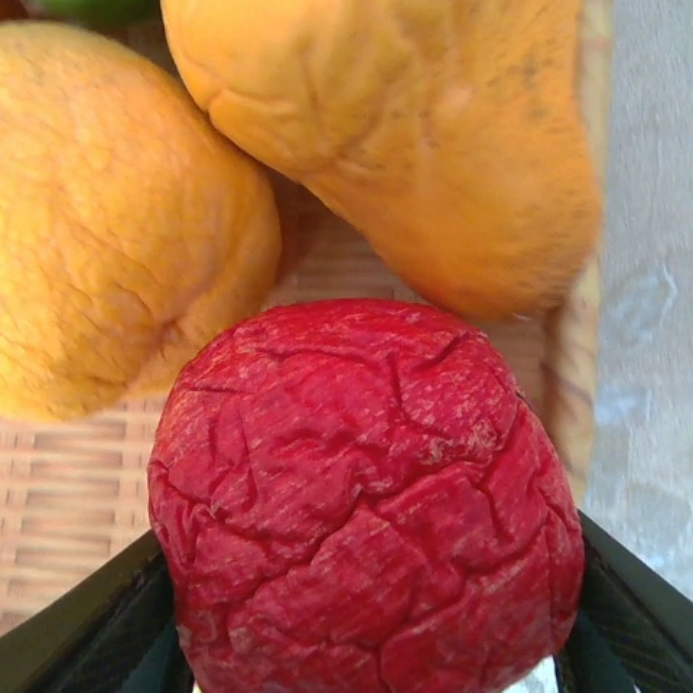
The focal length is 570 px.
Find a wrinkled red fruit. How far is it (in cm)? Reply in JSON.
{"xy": [364, 493], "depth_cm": 6.4}
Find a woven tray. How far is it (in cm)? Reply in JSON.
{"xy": [2, 506], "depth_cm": 13.4}
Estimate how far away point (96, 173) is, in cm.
7.5
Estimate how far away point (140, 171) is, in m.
0.076
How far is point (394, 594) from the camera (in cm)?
6.2
